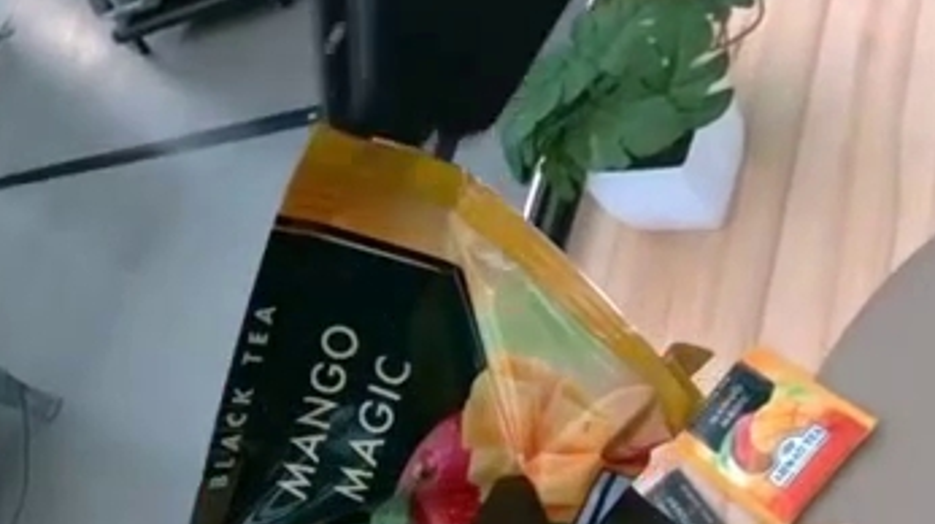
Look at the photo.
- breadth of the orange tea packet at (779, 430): 7cm
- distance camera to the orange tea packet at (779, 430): 40cm
